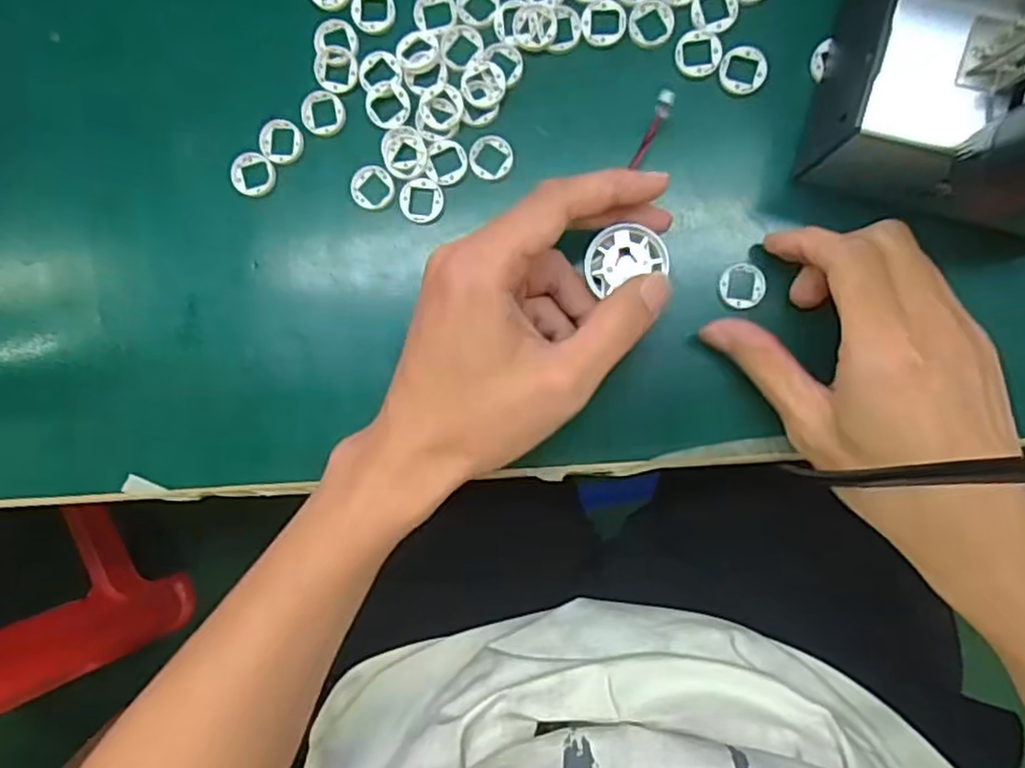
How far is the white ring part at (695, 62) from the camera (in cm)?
34.2
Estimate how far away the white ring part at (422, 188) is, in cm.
35.5
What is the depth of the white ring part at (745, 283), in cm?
34.4
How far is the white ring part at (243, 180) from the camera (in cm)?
36.6
